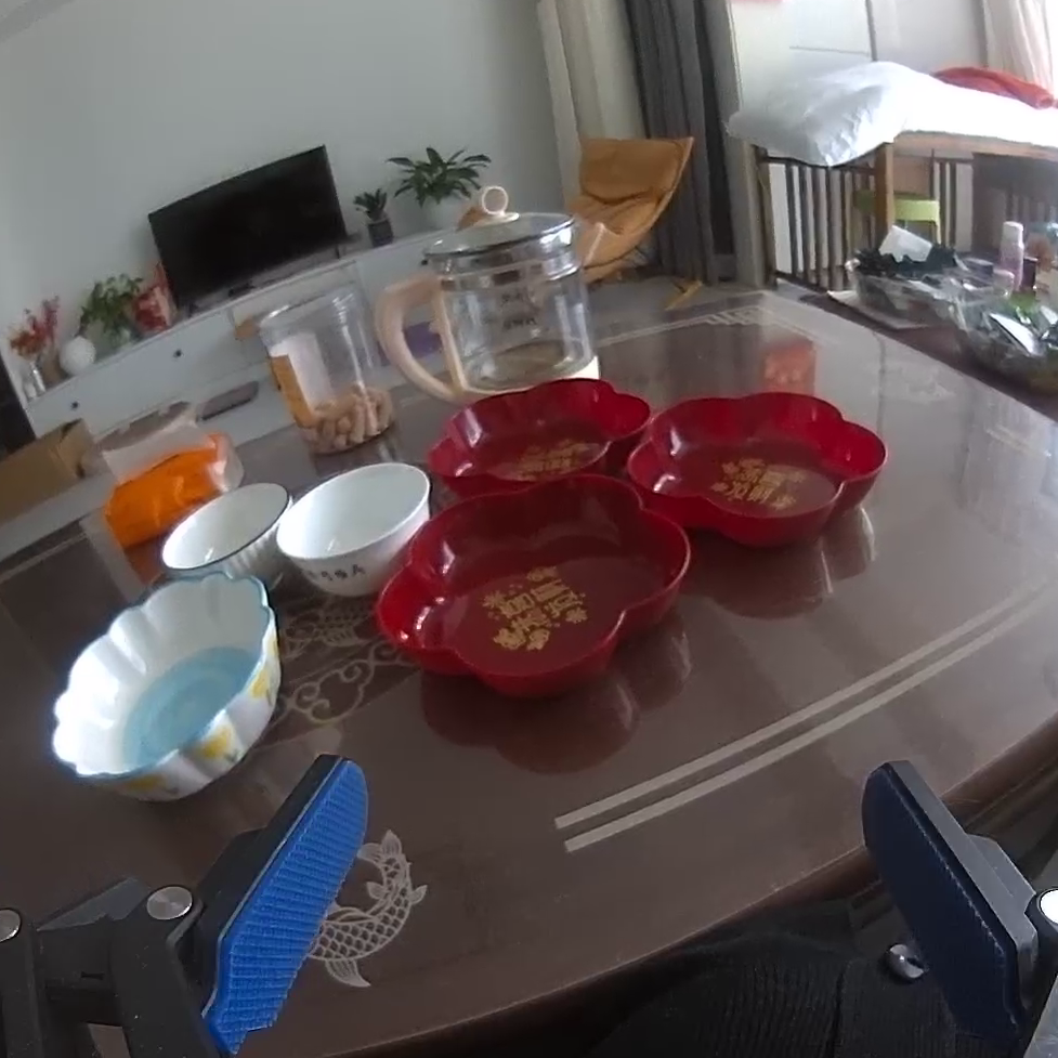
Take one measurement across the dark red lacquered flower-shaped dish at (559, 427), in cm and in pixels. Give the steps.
True size: about 18.5 cm
Edge pixels: (429, 452), (650, 415)
Size in pixels = sqrt((650 - 429)^2 + (452 - 415)^2) = 224 px
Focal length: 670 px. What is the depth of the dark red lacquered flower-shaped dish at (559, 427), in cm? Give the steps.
Depth = focal length * true size / size in pixels = 670 * 18.5 / 224 = 55.3 cm
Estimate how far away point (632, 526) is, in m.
0.427
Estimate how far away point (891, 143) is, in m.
1.602
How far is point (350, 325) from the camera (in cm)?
59.7
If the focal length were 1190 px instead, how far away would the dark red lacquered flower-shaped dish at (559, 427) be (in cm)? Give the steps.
Depth = focal length * true size / size in pixels = 1190 * 18.5 / 224 = 98.3 cm
